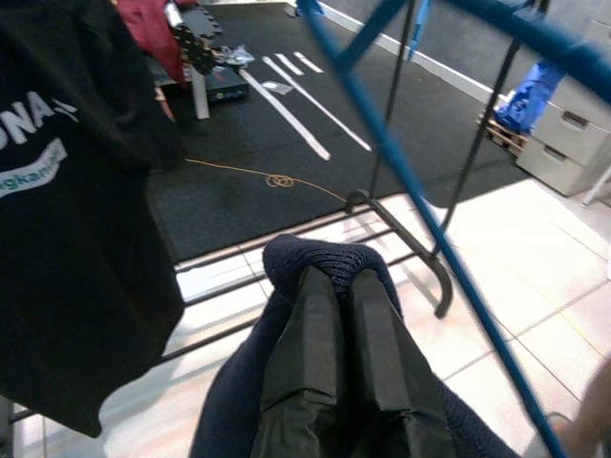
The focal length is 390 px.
Comparing point <289, 100> and point <566, 202>, the smaller distance from the camera belongs to point <566, 202>.
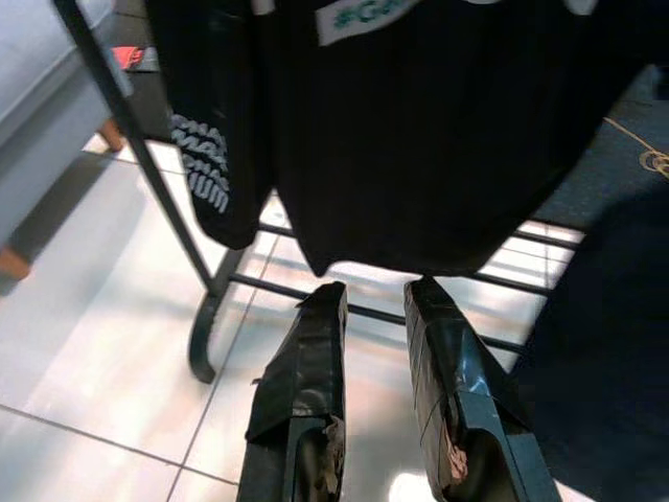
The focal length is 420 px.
Comparing point <240, 319> and point <107, 184>, the smaller distance from the camera belongs to point <240, 319>.
